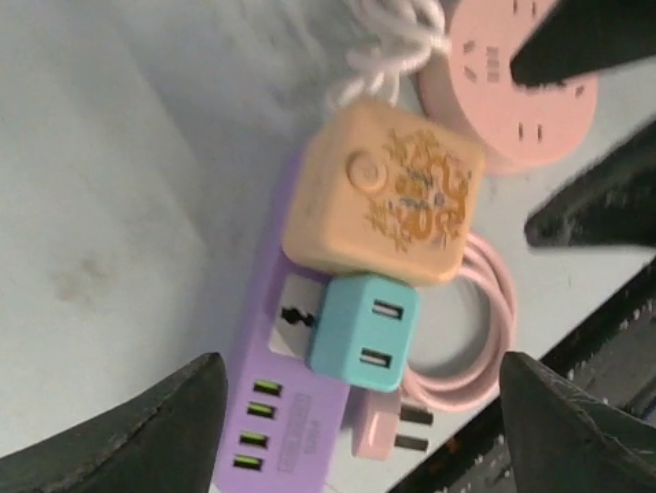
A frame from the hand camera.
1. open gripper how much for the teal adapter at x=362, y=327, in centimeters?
About 3.9 centimetres
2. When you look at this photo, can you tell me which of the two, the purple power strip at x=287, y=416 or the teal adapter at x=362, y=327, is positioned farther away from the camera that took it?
The purple power strip
